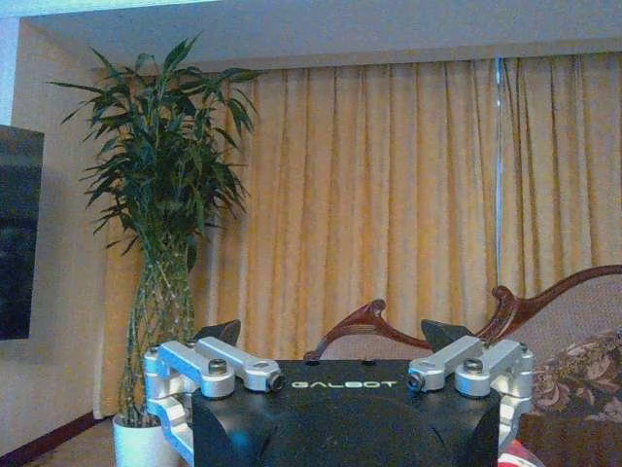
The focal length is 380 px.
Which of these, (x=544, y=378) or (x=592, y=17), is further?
(x=592, y=17)

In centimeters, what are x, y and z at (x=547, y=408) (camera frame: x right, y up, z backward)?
(82.5, -59.7, -133.6)

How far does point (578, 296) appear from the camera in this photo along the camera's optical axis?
5.472ft

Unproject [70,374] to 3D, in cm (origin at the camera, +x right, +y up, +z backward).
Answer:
(-146.8, -82.1, -229.4)

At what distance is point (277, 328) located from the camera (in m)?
2.42

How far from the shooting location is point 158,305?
179.2 centimetres

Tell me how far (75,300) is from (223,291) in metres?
0.89

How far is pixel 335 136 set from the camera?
2.45m

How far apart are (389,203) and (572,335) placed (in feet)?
3.82

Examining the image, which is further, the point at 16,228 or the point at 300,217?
the point at 300,217

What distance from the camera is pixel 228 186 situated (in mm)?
2008

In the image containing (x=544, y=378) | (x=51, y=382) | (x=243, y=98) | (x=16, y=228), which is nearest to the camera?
(x=544, y=378)

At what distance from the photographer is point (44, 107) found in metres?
2.08

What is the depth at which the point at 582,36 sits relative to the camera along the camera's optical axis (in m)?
2.03

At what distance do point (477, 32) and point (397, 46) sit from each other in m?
0.42

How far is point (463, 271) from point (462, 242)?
17.2 cm

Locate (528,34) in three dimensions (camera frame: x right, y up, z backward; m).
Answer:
(1.144, 1.084, -2.021)

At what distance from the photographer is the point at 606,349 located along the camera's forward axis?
55.87 inches

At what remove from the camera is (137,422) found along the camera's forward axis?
1.72 metres

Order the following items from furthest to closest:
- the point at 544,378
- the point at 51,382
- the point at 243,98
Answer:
the point at 243,98, the point at 51,382, the point at 544,378

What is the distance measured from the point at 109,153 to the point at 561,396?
2.73 metres

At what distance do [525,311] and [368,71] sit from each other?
1699mm
